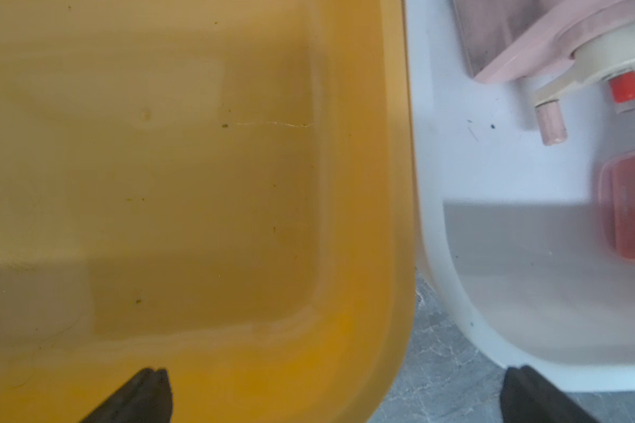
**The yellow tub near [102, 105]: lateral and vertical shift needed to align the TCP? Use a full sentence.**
Aiming the tool tip at the yellow tub near [102, 105] without moving forward requires 11.4cm to the left and 3.8cm up.

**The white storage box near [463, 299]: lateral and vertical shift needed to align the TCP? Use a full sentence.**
Aiming the tool tip at the white storage box near [463, 299] without moving forward requires 4.1cm to the right and 0.5cm up.

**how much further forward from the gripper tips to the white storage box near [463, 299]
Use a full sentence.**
The along-axis distance from the fingertips to the white storage box near [463, 299] works out to 2.3cm.

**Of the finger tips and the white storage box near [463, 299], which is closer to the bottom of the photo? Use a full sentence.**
The finger tips are closer to the bottom edge than the white storage box near [463, 299].

